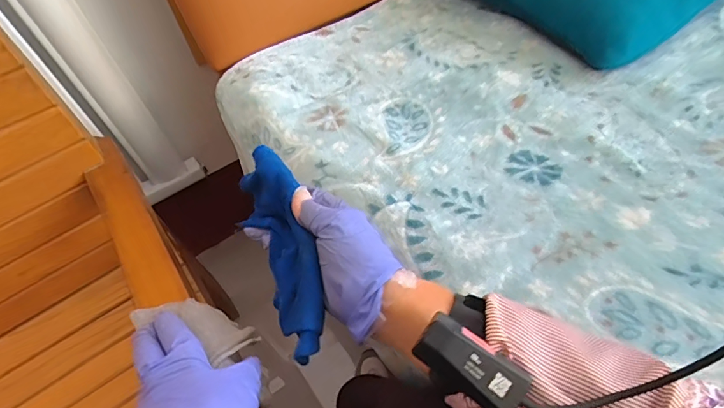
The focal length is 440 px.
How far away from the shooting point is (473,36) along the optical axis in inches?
24.16

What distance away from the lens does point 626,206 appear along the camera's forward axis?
1.385 ft

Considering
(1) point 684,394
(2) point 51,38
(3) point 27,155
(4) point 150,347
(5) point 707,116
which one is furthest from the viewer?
(2) point 51,38

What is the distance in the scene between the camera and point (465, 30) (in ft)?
2.050

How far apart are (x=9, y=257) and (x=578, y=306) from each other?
0.683 metres

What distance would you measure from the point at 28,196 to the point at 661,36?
0.804 m

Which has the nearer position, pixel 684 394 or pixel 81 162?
pixel 684 394

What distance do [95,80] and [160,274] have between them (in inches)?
15.58

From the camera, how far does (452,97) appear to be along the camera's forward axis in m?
0.554

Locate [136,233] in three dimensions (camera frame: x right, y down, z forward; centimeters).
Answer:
(-24.2, 3.1, 46.9)

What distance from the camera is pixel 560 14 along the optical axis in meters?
0.561

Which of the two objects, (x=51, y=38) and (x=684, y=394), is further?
(x=51, y=38)

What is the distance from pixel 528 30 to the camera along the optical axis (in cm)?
58.9

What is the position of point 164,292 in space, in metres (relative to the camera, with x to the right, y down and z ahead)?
(-0.185, 0.083, 0.409)

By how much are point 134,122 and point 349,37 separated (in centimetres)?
38.7

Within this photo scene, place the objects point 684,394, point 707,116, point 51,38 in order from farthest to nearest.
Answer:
1. point 51,38
2. point 707,116
3. point 684,394

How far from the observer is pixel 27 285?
603 millimetres

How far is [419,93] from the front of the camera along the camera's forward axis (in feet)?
1.831

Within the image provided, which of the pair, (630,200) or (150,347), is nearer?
(150,347)

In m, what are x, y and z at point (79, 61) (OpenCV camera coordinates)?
(-0.404, -0.204, 0.626)

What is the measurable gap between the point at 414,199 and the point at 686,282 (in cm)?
24.8

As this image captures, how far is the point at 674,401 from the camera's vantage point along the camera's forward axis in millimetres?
266

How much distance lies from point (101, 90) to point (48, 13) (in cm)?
12.5
